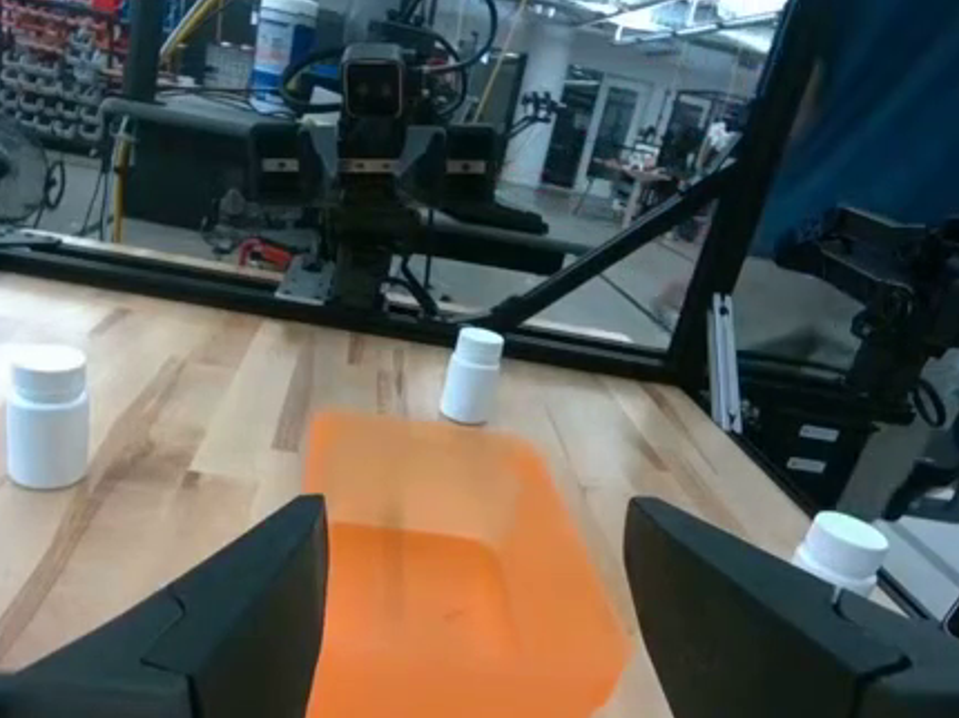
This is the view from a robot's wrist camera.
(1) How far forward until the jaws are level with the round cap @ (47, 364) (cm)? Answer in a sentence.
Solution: The forward distance from the fingertips along the gripper's axis to the round cap @ (47, 364) is 25.9 cm.
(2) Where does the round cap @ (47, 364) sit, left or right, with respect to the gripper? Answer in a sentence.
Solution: To grasp the round cap @ (47, 364), the jaws have to slide left.
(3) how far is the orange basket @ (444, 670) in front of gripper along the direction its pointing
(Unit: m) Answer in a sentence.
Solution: Moving straight along its axis, the tool tip reaches the level of the orange basket @ (444, 670) after 0.104 m.
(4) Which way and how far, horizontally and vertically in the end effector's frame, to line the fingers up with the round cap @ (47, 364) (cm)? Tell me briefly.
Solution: Go 20.1 cm left and 5.4 cm down.
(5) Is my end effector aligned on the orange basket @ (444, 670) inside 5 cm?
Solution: No
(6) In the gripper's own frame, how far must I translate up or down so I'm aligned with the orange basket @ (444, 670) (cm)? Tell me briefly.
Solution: Go 11.5 cm down.
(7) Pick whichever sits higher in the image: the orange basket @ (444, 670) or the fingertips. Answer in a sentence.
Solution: The fingertips are higher in the image.
